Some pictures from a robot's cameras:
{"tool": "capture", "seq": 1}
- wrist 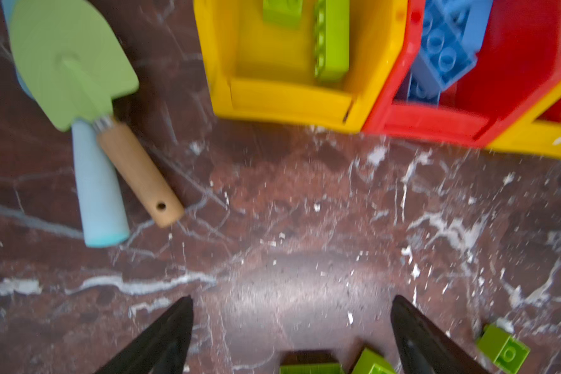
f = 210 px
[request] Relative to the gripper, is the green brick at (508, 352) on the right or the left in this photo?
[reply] right
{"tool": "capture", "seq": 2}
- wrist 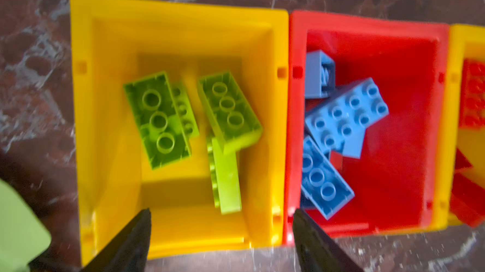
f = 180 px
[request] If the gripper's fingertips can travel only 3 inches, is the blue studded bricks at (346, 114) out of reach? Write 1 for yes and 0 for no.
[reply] 1
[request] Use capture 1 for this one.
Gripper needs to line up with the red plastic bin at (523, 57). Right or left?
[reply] right
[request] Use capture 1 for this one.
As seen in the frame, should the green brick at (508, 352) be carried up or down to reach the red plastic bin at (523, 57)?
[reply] up
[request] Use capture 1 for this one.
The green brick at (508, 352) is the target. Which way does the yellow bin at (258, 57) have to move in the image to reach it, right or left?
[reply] right
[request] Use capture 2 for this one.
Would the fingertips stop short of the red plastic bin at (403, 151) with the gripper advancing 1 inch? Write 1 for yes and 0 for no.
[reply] 1
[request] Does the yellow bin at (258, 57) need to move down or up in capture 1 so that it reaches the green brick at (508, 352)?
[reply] down
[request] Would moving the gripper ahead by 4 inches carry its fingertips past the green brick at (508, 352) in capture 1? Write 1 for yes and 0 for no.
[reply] 1
